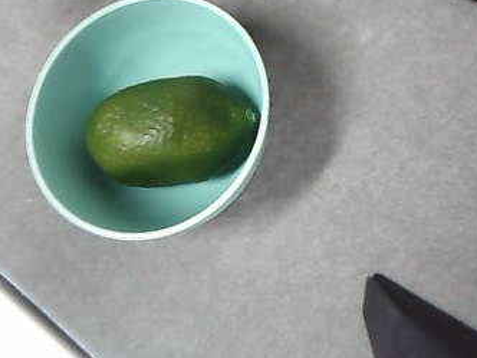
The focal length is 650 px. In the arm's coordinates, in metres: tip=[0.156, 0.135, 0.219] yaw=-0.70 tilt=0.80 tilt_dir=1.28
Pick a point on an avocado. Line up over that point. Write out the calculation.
Avocado: at (168, 131)
Going straight down, the gripper lands at: (324, 347)
Offset right in the image ≈ -0.054 m
Offset up in the image ≈ 0.092 m
Image right, in the arm's axes = (cos(yaw), sin(yaw)) = (cos(-0.70), sin(-0.70)) = (0.765, -0.644)
Image up, in the arm's axes = (-sin(yaw), cos(yaw)) = (0.644, 0.765)
Move = offset right · image right + offset up · image up = -0.054 · (0.765, -0.644) + 0.092 · (0.644, 0.765) = (0.018, 0.105) m
Target = tip + move = (0.156, 0.135) + (0.018, 0.105) = (0.174, 0.240) m
Distance to move = √(0.018² + 0.105²) = 0.107 m
Lined up to begin with (within 0.02 m)? 0.107 ≥ 0.02, so no
